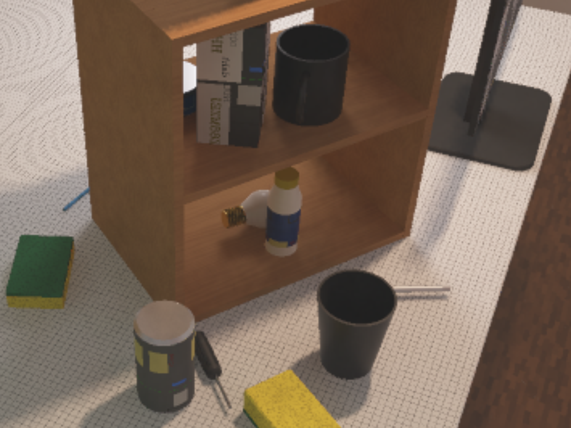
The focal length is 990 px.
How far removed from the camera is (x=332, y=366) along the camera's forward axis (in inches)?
45.13

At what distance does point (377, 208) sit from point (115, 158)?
38.8 centimetres

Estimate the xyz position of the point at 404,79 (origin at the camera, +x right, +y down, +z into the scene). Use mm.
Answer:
(143, -163, 1236)

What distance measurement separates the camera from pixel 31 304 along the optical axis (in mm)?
1198

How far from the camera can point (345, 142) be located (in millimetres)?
1164

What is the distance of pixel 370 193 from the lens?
1381 mm

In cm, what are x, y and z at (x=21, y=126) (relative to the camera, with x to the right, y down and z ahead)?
(-40.6, -13.6, 149.5)

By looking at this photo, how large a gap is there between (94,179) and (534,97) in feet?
2.40

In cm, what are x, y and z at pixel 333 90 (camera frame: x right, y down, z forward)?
(5.5, -14.1, 115.5)

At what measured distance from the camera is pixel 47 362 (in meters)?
1.14

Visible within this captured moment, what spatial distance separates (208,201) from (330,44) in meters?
0.30

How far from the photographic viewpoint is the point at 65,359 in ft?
3.76

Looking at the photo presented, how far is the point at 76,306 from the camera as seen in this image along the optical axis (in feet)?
3.98

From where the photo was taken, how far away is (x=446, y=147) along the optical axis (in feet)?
4.91

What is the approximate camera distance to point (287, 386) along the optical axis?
42.98 inches

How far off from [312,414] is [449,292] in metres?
0.30
